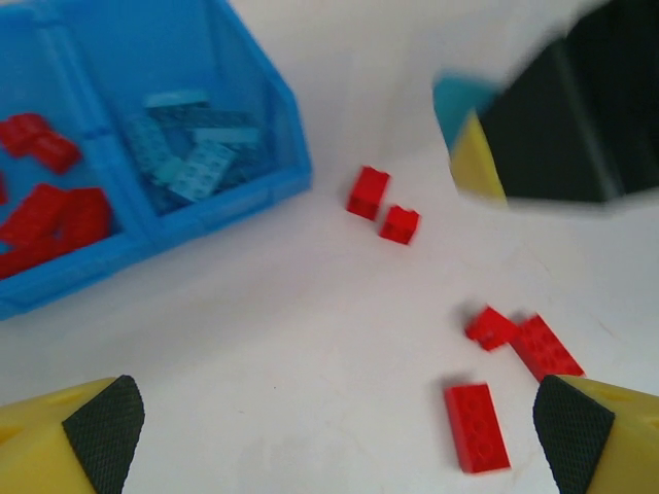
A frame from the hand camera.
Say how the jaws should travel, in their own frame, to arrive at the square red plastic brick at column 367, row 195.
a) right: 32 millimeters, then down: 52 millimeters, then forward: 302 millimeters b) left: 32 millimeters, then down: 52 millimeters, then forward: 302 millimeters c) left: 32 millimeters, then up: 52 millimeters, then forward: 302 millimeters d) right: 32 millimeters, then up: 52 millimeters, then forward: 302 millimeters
a)
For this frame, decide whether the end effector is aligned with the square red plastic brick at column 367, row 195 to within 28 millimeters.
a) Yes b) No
b)
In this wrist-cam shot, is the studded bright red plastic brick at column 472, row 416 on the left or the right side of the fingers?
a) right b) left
a)
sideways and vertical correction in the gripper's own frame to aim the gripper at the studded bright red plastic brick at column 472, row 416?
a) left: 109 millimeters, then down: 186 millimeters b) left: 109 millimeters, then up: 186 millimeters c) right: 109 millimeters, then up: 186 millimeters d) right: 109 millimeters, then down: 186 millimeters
d)
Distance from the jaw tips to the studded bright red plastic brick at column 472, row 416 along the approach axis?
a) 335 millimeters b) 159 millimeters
b)
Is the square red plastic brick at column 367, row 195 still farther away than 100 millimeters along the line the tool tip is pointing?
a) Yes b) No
a)
